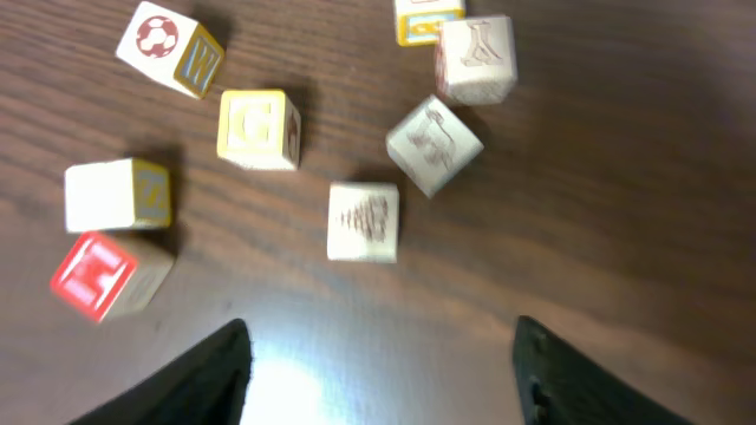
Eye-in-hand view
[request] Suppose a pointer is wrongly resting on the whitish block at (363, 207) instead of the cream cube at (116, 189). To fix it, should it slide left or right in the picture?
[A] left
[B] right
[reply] A
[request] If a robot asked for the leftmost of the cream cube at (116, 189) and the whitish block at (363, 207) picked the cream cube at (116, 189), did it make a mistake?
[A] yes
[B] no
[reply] B
